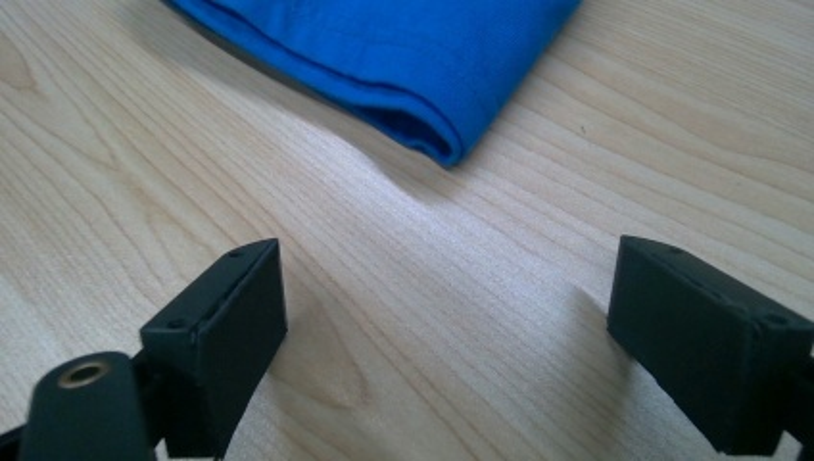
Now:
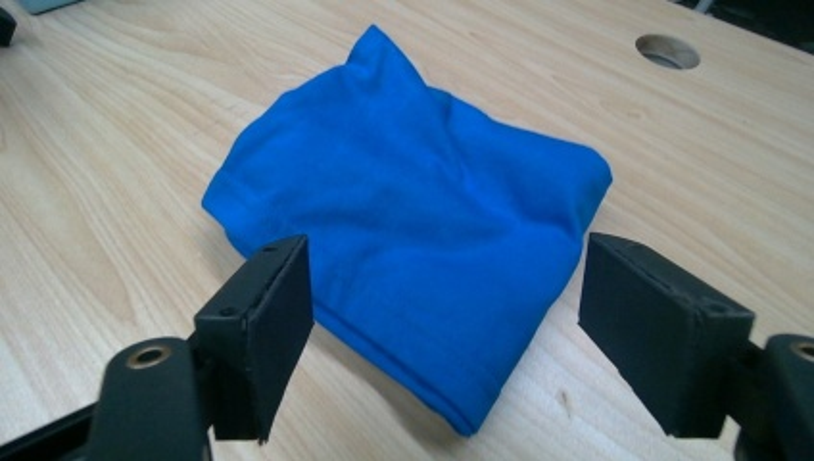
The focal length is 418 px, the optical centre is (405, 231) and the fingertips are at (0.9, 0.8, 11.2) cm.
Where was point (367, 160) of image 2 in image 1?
out of view
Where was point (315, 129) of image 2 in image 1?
out of view
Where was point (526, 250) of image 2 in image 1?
out of view
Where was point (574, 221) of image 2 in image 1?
out of view
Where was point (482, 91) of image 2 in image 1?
out of view
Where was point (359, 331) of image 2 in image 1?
[311, 59]
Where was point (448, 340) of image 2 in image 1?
[422, 43]
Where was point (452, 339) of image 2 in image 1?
[427, 40]
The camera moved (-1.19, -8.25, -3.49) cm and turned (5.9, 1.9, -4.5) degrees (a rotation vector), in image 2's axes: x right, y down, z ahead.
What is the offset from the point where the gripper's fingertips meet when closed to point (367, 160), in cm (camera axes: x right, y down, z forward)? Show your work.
Match in image 1: out of view, so can't triangulate
Depth ≈ 19.8 cm
Right of the camera = (x - centre x) × depth / focal length = (367 - 405) × 19.8 / 418 = -1.8 cm
Down from the camera = (y - centre y) × depth / focal length = (160 - 231) × 19.8 / 418 = -3.4 cm
From the fingertips = (right, down, depth) - fingertips = (-1.8, -3.4, 19.8) - (0.9, 0.8, 11.2) = (-2.7, -4.2, 8.6) cm
Is that point where the fingertips would close? no
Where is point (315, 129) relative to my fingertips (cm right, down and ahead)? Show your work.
Match in image 1: out of view, so can't triangulate
Depth ≈ 19.9 cm
Right of the camera = (x - centre x) × depth / focal length = (315 - 405) × 19.9 / 418 = -4.3 cm
Down from the camera = (y - centre y) × depth / focal length = (129 - 231) × 19.9 / 418 = -4.9 cm
From the fingertips = (right, down, depth) - fingertips = (-4.3, -4.9, 19.9) - (0.9, 0.8, 11.2) = (-5.2, -5.7, 8.7) cm
Is that point where the fingertips would close? no
